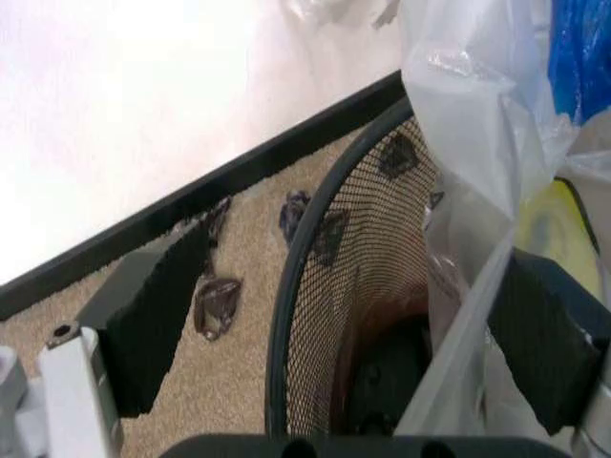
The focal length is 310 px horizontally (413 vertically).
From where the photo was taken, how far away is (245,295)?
42.5cm

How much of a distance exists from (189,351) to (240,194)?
18.6cm

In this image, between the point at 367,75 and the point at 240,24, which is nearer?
the point at 240,24

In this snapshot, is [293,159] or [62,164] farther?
[293,159]

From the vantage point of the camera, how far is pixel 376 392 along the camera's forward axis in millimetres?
348

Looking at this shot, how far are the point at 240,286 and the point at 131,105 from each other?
21.2cm

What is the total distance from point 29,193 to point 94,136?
10.0cm

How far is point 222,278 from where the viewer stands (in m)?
0.439

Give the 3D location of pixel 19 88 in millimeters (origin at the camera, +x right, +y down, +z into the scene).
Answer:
(-272, -105, 293)

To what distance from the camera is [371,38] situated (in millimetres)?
399

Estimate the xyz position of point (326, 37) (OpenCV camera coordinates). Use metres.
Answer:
(0.028, -0.179, 0.373)

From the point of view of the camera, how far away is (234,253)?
450 millimetres

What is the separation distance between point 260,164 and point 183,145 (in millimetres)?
109

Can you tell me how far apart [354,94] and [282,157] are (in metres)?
0.126

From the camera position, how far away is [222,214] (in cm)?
47.1

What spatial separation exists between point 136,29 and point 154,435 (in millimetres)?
346

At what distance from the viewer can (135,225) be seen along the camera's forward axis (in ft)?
1.484

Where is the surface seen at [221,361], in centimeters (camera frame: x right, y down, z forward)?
(-10.7, 12.3, 39.9)

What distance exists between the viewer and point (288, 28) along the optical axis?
0.351 metres

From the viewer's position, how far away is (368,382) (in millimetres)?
352

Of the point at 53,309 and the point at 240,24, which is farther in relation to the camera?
the point at 53,309
